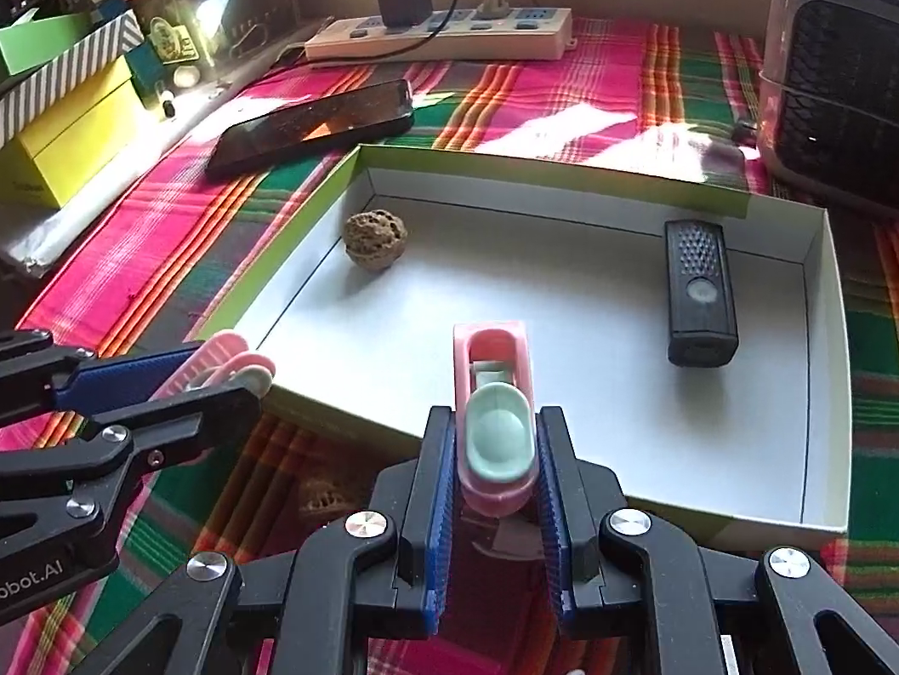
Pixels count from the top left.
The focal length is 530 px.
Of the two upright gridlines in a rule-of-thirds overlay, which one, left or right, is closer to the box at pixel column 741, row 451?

Right.

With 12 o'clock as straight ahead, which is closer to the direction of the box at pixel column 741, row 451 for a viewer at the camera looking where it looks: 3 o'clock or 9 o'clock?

3 o'clock.

